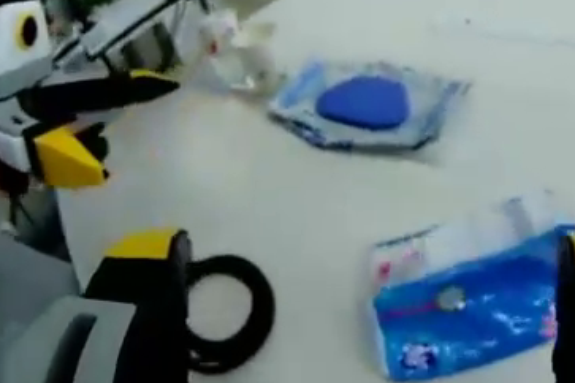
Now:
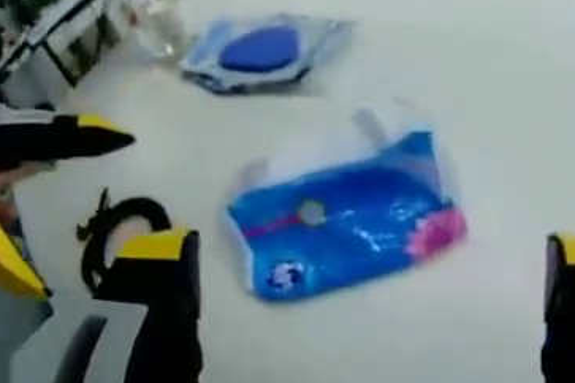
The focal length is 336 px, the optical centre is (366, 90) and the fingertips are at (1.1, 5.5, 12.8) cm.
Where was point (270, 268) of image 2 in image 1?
[402, 350]
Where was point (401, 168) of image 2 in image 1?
[545, 258]
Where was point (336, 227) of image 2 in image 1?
[475, 312]
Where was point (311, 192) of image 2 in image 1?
[457, 281]
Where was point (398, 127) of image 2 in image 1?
[544, 218]
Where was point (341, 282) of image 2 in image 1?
[474, 363]
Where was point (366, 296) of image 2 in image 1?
[496, 374]
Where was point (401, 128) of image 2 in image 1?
[547, 220]
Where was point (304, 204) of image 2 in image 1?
[445, 291]
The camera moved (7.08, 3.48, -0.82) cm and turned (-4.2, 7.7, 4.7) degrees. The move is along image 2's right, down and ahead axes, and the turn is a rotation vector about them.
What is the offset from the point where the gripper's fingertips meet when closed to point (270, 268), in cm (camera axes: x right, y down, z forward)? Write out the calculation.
Same point in image 1: (402, 350)
Lens distortion: too large to triangulate
Estimated depth ~ 17.6 cm
Right of the camera ~ -5.8 cm
Down from the camera ~ 10.7 cm
From the fingertips = (right, down, depth) - fingertips = (-5.8, 10.7, 17.6) - (1.1, 5.5, 12.8) = (-6.9, 5.2, 4.8) cm
Between the fingers? no
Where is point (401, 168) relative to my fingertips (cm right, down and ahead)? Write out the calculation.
Same point in image 1: (545, 258)
Lens distortion: too large to triangulate
Estimated depth ~ 19.3 cm
Right of the camera = (x - centre x) * depth / focal length = (401 - 366) * 19.3 / 336 = 2.0 cm
Down from the camera = (y - centre y) * depth / focal length = (168 - 90) * 19.3 / 336 = 4.5 cm
From the fingertips = (right, down, depth) - fingertips = (2.0, 4.5, 19.3) - (1.1, 5.5, 12.8) = (0.9, -1.0, 6.5) cm
Between the fingers? no
